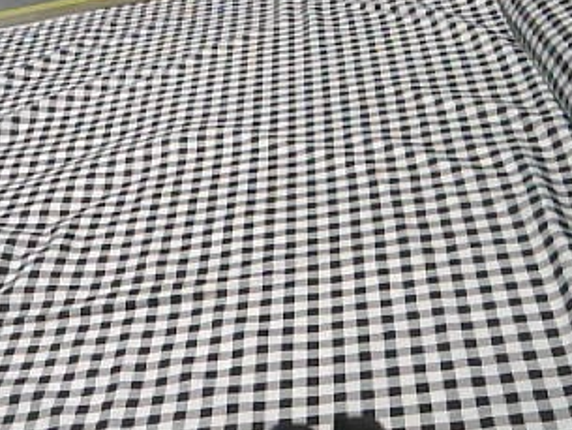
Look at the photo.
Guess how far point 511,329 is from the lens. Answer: Approx. 71.4 cm.
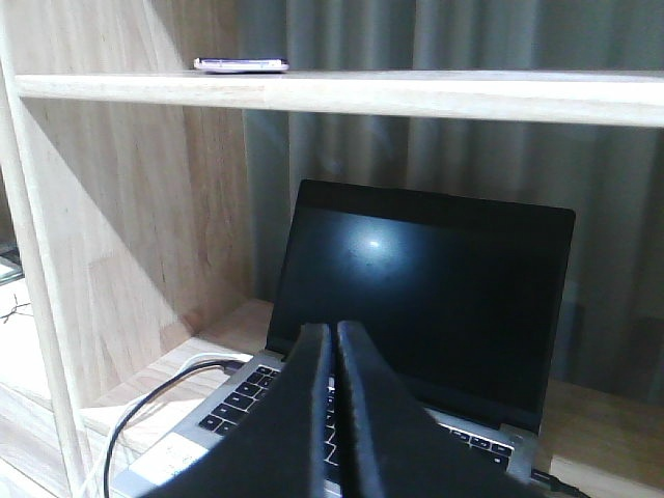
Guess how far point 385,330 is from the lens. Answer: Approx. 56.9 cm.
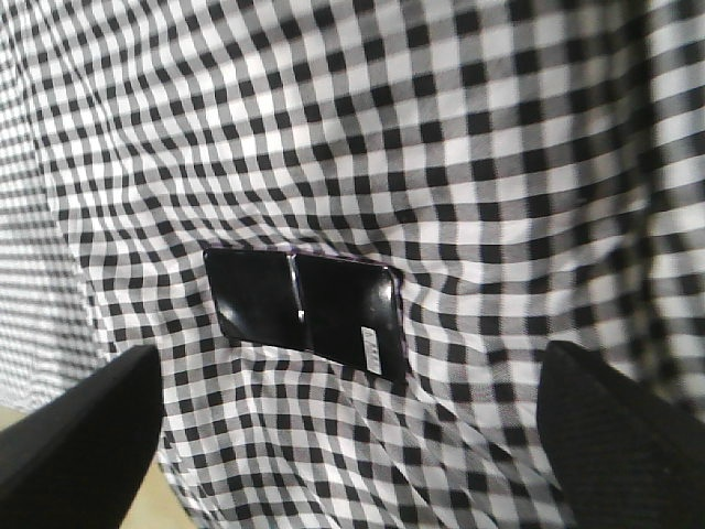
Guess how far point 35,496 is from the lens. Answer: Approx. 7.3 cm.
